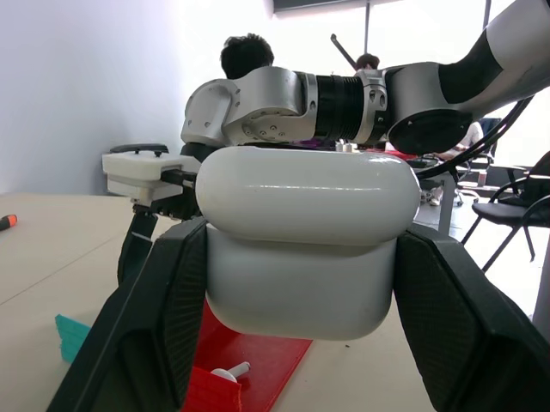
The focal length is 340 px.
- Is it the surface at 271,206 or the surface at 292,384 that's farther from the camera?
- the surface at 292,384
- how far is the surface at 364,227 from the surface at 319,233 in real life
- ~0.4in
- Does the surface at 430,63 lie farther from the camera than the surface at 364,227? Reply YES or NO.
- YES
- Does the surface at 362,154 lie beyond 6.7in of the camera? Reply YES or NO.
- NO
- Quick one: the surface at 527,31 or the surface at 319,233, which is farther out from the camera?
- the surface at 527,31
